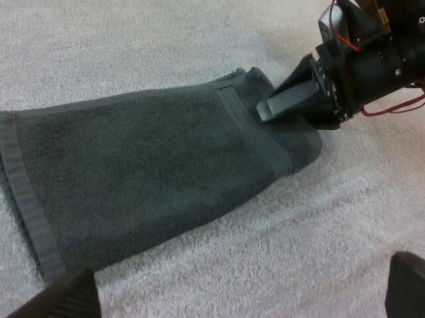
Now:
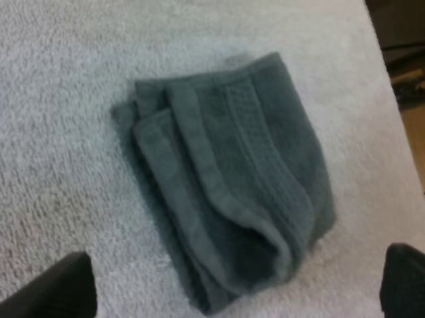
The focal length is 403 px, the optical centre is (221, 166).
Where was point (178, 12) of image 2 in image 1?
[212, 40]
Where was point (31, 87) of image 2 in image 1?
[139, 85]
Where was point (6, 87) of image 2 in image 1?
[128, 86]
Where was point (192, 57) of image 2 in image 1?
[224, 62]
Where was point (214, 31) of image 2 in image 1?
[236, 46]
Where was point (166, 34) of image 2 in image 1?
[206, 53]
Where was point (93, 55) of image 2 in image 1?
[167, 68]
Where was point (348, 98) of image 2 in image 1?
hidden
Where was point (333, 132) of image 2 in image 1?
hidden
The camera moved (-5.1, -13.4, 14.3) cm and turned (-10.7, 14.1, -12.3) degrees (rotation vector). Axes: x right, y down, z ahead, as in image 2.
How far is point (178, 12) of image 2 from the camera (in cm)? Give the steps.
Same point in image 1: (212, 40)
Lens distortion: small
With the camera's turn undone = (212, 40) rotated by (10.7, -14.1, 12.3) degrees = (145, -64)
Disparity in y = -64 − 12 = -76 px
Pixels from centre = -64 − 166 = -230 px
Depth = (focal length × move down − pixels from centre × move ahead) / disparity = (403 × (-13.4) − (-230) × 14.3) / (-76) = (-5400.2 − (-3289)) / (-76) = -2111.2 / (-76) = 27.8 cm
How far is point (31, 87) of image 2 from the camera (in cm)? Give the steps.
Same point in image 1: (139, 85)
Lens distortion: small
With the camera's turn undone = (139, 85) rotated by (10.7, -14.1, 12.3) degrees = (51, -38)
Disparity in y = -38 − 87 = -125 px
Pixels from centre = -38 − 166 = -204 px
Depth = (focal length × move down − pixels from centre × move ahead) / disparity = (403 × (-13.4) − (-204) × 14.3) / (-125) = (-5400.2 − (-2917.2)) / (-125) = -2483 / (-125) = 19.9 cm
